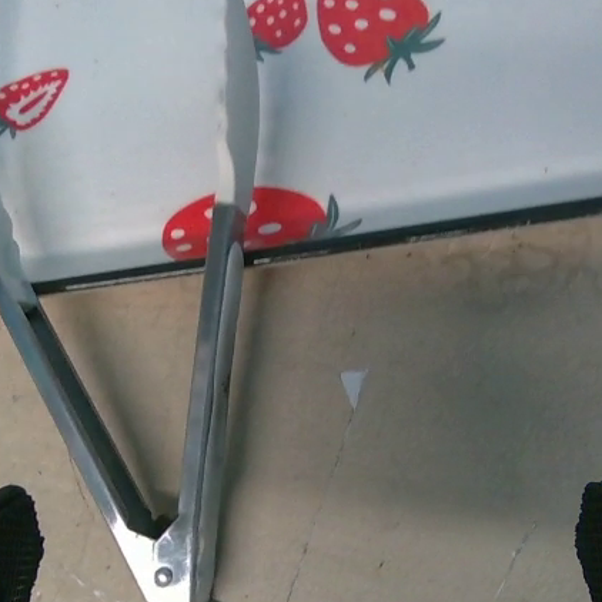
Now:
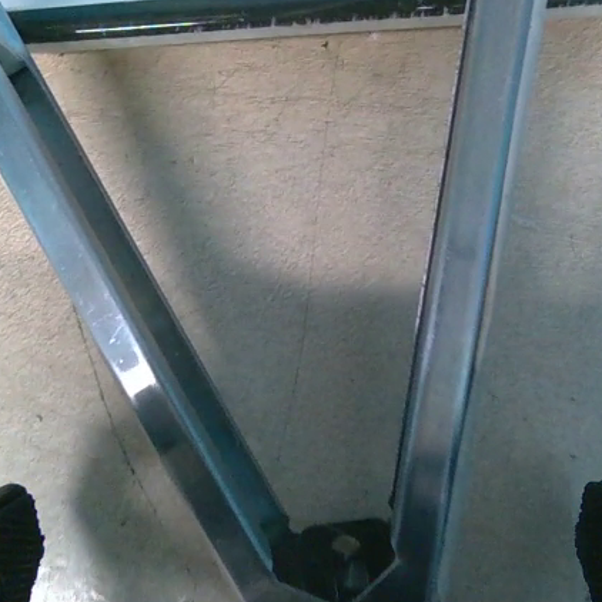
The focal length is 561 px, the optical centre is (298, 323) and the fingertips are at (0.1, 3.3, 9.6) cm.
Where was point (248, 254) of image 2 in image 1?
[141, 386]
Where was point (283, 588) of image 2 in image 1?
[130, 533]
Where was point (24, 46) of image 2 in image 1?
[36, 297]
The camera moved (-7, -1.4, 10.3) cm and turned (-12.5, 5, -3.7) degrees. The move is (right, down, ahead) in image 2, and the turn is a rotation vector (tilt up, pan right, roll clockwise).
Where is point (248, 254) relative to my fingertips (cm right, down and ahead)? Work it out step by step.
Same point in image 1: (141, 386)
Lens distortion: small
With the camera's turn undone = (141, 386) rotated by (12.5, -5, 3.7) degrees = (86, 251)
Disparity in x = 86 − 248 = -162 px
Pixels from centre = 86 − 298 = -212 px
Depth = (focal length × move right − pixels from centre × move ahead) / disparity = (561 × (-7) − (-212) × 10.3) / (-162) = (-3927 − (-2183.6)) / (-162) = -1743.4 / (-162) = 10.8 cm
Right of the camera = (x − centre x) × depth / focal length = (248 − 298) × 10.8 / 561 = -1.0 cm
Down from the camera = (y − centre y) × depth / focal length = (254 − 323) × 10.8 / 561 = -1.3 cm
From the fingertips = (right, down, depth) − fingertips = (-1.0, -1.3, 10.8) − (0.1, 3.3, 9.6) = (-1.1, -4.6, 1.2) cm
Would the fingertips close on that exact spot? no
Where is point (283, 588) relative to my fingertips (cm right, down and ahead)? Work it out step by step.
Same point in image 1: (130, 533)
Lens distortion: small
With the camera's turn undone = (130, 533) rotated by (12.5, -5, 3.7) degrees = (76, 394)
Disparity in x = 76 − 283 = -207 px
Pixels from centre = 76 − 298 = -222 px
Depth = (focal length × move right − pixels from centre × move ahead) / disparity = (561 × (-7) − (-222) × 10.3) / (-207) = (-3927 − (-2286.6)) / (-207) = -1640.4 / (-207) = 7.9 cm
Right of the camera = (x − centre x) × depth / focal length = (283 − 298) × 7.9 / 561 = -0.2 cm
Down from the camera = (y − centre y) × depth / focal length = (588 − 323) × 7.9 / 561 = 3.7 cm
From the fingertips = (right, down, depth) − fingertips = (-0.2, 3.7, 7.9) − (0.1, 3.3, 9.6) = (-0.3, 0.4, -1.7) cm
Would the fingertips close on that exact spot? yes
